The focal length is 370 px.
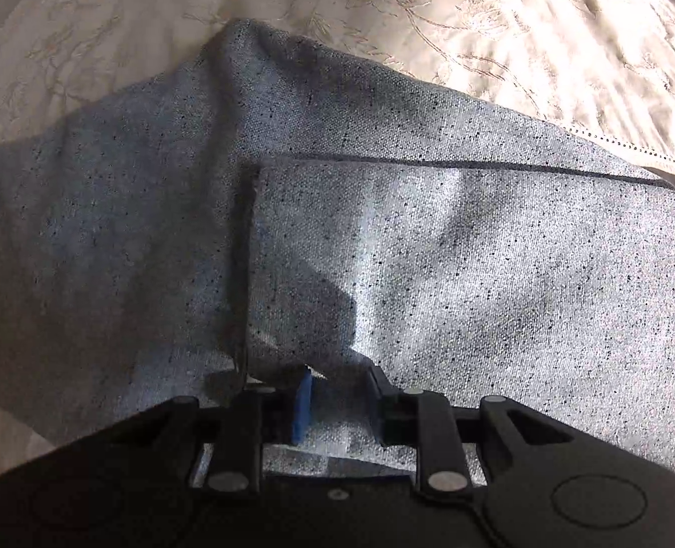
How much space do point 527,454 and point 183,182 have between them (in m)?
0.20

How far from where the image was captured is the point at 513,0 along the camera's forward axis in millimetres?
208

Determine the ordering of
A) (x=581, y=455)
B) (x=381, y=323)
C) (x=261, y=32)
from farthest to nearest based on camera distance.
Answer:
(x=261, y=32), (x=381, y=323), (x=581, y=455)

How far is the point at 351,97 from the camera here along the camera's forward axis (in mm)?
180

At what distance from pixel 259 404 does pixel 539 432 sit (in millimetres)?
70

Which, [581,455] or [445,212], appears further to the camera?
[445,212]

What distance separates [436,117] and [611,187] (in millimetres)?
104

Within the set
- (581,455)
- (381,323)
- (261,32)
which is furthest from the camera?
(261,32)

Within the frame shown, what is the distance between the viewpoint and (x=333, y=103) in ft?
0.60

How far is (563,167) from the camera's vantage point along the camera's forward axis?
0.15 m

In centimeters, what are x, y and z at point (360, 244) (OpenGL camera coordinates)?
(0.9, 1.2, -15.3)

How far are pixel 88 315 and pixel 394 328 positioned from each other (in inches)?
6.69

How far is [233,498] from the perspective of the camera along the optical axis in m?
0.05

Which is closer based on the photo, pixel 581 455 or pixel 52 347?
pixel 581 455

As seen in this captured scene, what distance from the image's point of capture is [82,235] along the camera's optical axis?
0.19 meters

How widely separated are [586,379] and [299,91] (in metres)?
0.21

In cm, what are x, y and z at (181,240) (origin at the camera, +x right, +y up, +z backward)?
(-8.1, 1.8, -18.1)

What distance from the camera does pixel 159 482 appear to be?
5.1 cm

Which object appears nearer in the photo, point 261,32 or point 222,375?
point 222,375

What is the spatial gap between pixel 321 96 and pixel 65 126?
0.21m

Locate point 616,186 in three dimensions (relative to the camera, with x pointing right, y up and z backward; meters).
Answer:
(0.153, 0.050, -0.157)

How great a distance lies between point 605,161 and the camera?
0.16 metres

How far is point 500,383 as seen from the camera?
0.459 ft
